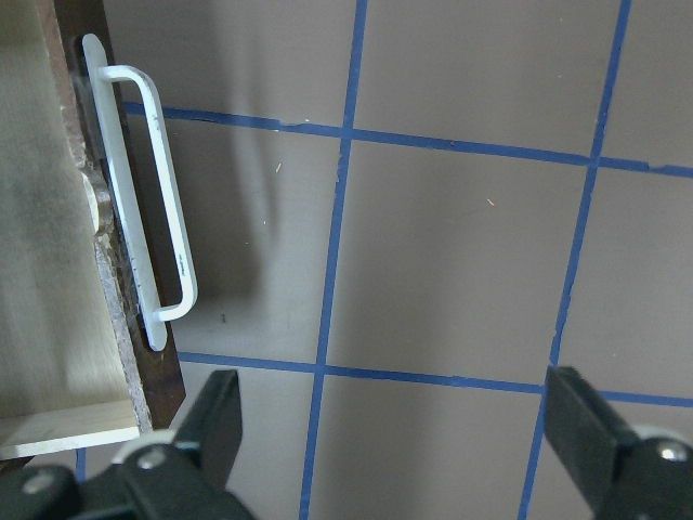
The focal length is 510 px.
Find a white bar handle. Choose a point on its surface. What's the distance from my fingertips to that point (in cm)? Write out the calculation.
Where the fingertips would meet: at (391, 381), depth ≈ 15.9 cm
White bar handle: at (104, 75), depth ≈ 30.9 cm
Ahead = object depth - fingertip depth = 30.9 - 15.9 = 15.0 cm
Right of the fingertips ≈ -16.5 cm
Down from the fingertips ≈ -15.0 cm
Straight-line distance = sqrt(ahead^2 + right^2 + down^2) = sqrt(15.0^2 + (-16.5)^2 + (-15.0)^2) = 26.9 cm
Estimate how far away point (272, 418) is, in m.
0.523
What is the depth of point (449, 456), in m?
0.536
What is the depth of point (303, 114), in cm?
46.7
